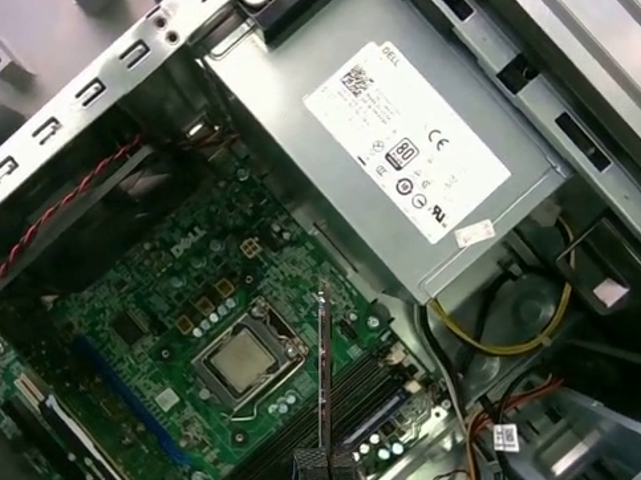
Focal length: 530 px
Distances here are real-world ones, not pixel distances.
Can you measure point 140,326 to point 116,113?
0.181 meters.
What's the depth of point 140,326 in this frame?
0.345 meters.
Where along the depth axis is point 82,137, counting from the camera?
0.201 meters.
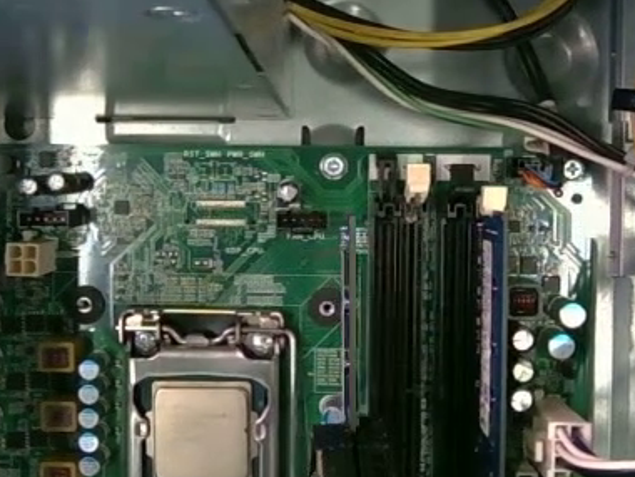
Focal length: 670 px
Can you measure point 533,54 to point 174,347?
0.143 meters.
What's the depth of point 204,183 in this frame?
0.203 meters.
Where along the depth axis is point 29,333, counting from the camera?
0.206 meters.
